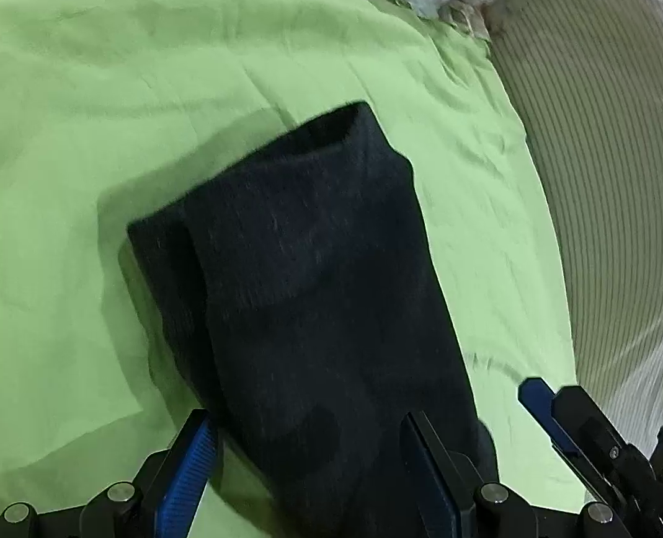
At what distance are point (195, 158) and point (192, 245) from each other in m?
0.04

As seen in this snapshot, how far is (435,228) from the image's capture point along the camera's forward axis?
26.3 centimetres

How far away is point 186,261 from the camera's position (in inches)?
4.39

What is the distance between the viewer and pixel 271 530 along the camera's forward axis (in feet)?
0.43

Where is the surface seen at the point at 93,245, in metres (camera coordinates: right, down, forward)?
(-0.073, -0.009, 0.102)

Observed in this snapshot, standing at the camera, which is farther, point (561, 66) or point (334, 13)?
point (561, 66)

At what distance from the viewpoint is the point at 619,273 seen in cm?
49.3

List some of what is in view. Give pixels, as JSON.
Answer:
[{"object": "pants", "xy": [309, 299]}]

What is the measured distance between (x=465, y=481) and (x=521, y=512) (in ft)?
0.06

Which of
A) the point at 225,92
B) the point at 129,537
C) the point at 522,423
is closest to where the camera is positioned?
the point at 129,537

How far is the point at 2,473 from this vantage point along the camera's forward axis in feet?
0.22

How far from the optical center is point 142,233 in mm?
107

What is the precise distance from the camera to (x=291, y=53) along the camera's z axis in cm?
17.5

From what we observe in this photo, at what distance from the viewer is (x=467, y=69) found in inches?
14.86

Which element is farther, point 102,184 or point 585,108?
point 585,108

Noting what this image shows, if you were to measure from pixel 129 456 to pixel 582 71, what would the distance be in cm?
62.4

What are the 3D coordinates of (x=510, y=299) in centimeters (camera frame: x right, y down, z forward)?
(19.7, 2.9, 38.5)

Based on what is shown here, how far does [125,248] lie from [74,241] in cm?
1.8
